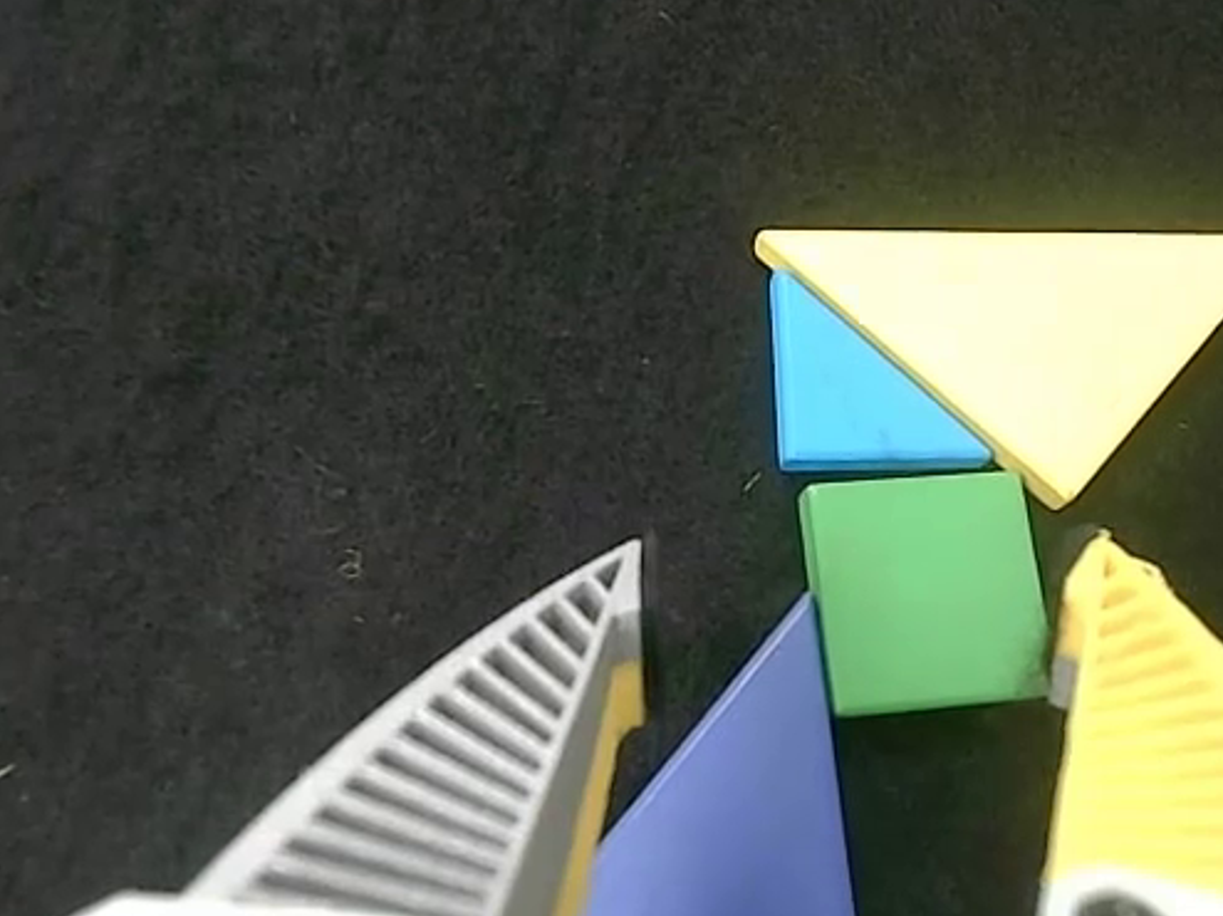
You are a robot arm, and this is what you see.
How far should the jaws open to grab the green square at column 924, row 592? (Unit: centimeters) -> ~4 cm
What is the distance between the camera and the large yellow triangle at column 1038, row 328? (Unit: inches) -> ~8 in
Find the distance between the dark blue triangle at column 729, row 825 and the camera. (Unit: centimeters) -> ~16 cm
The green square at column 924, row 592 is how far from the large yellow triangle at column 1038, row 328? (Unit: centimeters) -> ~5 cm
